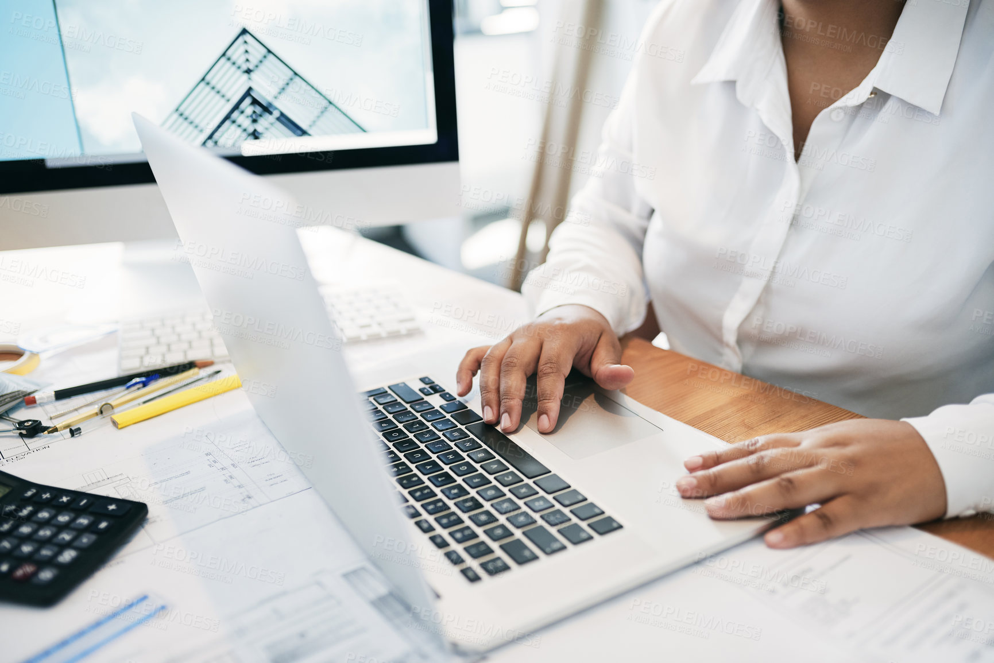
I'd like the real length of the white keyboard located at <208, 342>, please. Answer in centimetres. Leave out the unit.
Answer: 25.2
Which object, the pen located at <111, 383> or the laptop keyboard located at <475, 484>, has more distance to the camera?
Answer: pen
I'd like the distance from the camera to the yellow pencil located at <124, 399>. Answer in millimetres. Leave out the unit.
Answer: 570
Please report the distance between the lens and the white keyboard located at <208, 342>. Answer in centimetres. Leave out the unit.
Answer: 64.5
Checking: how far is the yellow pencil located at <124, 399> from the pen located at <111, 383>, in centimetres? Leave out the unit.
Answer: 3.2
